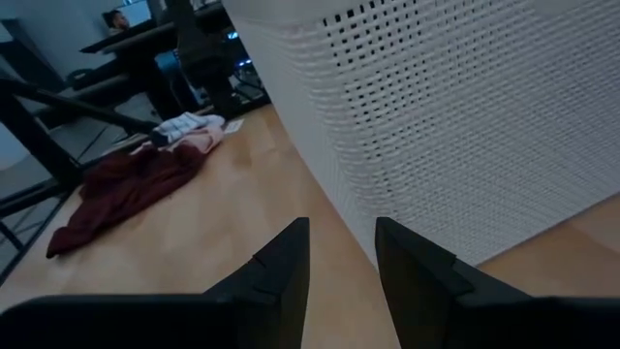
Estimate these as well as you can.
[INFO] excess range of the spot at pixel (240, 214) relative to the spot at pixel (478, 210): 193 millimetres
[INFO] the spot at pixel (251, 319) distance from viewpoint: 40 millimetres
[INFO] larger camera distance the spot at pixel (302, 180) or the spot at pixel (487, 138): the spot at pixel (302, 180)
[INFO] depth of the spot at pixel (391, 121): 142 millimetres
